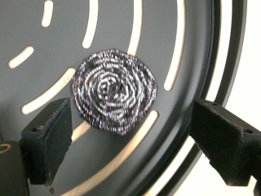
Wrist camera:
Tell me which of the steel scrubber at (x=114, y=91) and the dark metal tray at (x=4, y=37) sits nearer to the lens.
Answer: The steel scrubber.
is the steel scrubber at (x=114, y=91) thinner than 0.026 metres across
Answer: No.
